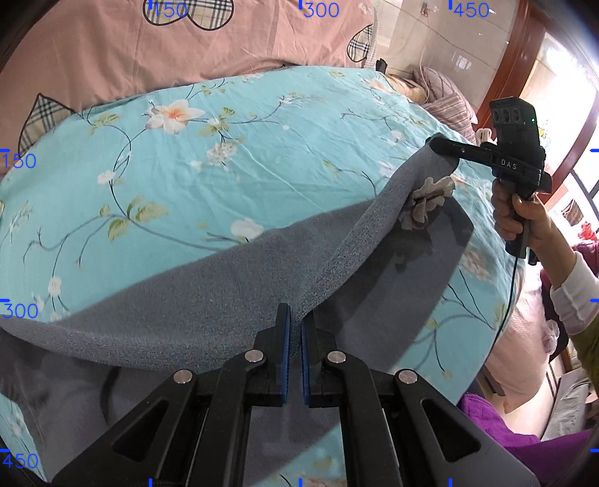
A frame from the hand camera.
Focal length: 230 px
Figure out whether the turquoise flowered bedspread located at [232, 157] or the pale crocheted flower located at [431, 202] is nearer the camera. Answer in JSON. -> {"estimate": "pale crocheted flower"}
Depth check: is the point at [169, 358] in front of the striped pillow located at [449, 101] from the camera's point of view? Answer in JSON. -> {"estimate": true}
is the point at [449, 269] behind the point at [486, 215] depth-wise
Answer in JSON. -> {"estimate": false}
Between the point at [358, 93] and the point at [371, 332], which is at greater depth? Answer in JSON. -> {"estimate": "point at [358, 93]"}
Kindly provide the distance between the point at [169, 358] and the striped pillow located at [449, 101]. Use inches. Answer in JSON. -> {"estimate_in": 62.7}
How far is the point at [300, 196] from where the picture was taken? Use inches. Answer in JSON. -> {"estimate_in": 10.6}
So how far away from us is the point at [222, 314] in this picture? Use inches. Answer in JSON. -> {"estimate_in": 6.8}
